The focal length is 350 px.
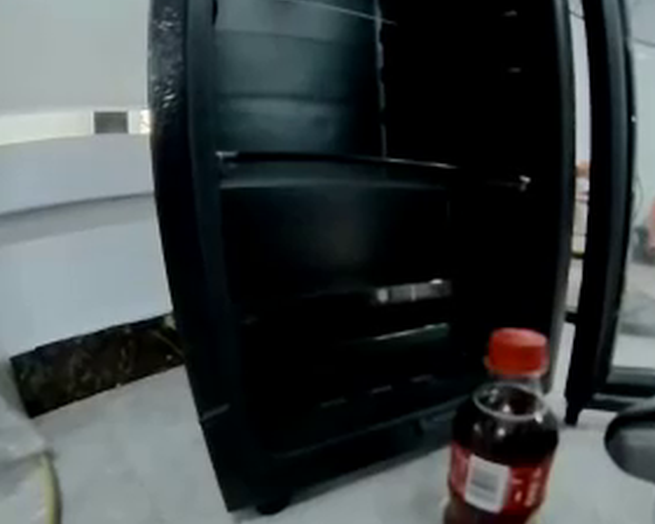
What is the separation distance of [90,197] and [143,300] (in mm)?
183

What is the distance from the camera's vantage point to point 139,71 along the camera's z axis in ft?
2.560

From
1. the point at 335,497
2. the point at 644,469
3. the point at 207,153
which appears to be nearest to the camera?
the point at 644,469

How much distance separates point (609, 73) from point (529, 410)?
313 mm

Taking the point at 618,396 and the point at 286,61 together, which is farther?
the point at 286,61

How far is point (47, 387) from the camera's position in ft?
1.494

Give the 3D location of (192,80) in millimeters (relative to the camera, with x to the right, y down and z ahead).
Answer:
(-72, -100, 188)

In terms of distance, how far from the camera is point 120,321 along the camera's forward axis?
0.543m

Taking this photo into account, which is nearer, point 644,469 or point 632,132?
point 644,469

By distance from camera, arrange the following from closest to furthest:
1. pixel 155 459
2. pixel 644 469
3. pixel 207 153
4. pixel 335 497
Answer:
1. pixel 644 469
2. pixel 207 153
3. pixel 335 497
4. pixel 155 459

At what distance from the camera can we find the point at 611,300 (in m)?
0.273

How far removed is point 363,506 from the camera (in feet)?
0.757

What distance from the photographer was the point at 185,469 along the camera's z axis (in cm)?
29.7

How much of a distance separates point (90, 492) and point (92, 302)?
1.085 ft

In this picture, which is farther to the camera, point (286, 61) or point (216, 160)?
point (286, 61)

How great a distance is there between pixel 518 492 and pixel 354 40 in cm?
63.7

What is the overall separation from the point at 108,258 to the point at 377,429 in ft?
1.662

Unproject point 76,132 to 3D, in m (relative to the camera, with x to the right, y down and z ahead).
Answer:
(-0.532, -0.304, 0.704)

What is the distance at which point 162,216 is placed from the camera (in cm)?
18.8

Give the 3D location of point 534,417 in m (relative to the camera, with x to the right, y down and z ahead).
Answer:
(0.102, 0.071, 0.142)

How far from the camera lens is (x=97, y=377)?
51.0cm

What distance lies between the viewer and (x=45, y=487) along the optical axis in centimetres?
25.9

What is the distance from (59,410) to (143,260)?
0.274 m
